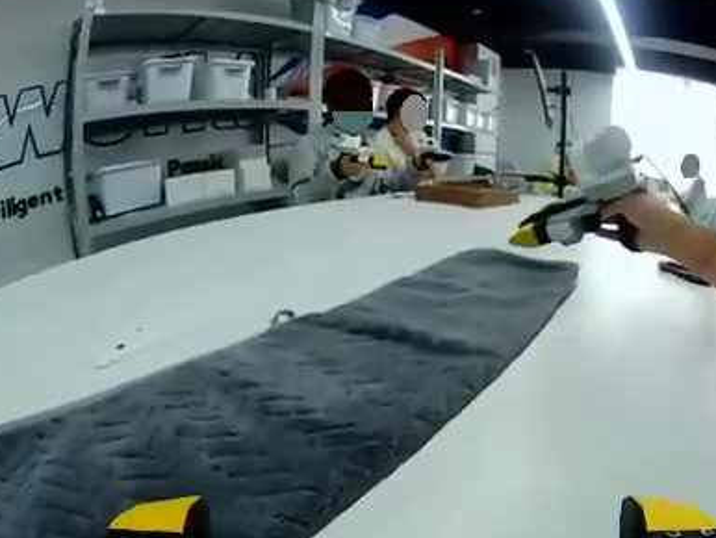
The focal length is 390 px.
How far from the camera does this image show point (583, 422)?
203 mm

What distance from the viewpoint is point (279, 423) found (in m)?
0.206

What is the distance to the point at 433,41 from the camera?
4273mm

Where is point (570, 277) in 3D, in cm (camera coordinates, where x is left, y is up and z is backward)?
(-28.1, -0.4, -47.1)

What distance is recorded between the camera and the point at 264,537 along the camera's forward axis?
0.134 metres

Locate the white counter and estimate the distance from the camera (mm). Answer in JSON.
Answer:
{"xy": [551, 501], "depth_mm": 148}

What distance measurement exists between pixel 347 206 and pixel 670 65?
5.842 metres

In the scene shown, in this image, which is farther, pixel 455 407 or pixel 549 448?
pixel 455 407

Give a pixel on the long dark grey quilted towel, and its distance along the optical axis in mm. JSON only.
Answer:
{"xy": [255, 416], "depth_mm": 212}

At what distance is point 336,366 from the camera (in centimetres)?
26.8

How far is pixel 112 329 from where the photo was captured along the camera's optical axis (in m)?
0.364

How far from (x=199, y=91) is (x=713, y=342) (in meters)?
2.367

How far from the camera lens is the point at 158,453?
0.177 metres

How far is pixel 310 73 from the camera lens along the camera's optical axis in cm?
232.9

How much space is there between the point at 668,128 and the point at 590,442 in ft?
20.254

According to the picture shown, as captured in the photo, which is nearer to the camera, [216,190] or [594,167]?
[594,167]

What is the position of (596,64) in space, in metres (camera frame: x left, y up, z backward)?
(-3.374, 3.283, -4.549)

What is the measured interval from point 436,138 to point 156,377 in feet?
12.085

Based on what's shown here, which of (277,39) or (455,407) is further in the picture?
(277,39)
